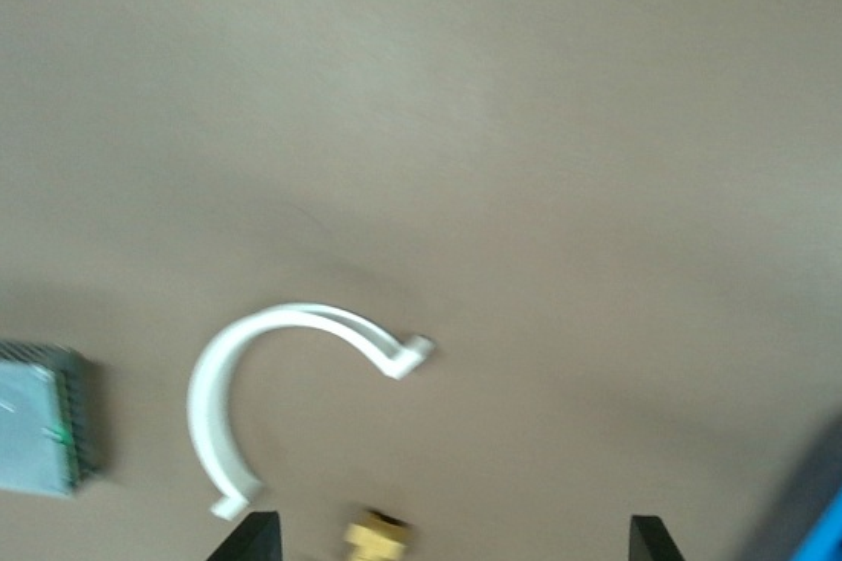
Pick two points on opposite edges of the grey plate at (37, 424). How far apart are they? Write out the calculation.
Physical span: about 10.5 cm
Edges: (48, 346), (48, 496)
Apparent span = 496 - 346 = 150 px
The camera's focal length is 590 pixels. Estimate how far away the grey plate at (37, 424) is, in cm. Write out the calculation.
Distance from the camera = focal length * physical span / apparent span = 590 * 10.5 / 150 = 41.3 cm
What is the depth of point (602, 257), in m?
0.36
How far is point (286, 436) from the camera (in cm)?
42.0
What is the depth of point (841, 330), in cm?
35.0
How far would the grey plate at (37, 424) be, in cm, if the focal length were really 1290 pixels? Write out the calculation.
Distance from the camera = focal length * physical span / apparent span = 1290 * 10.5 / 150 = 90.3 cm
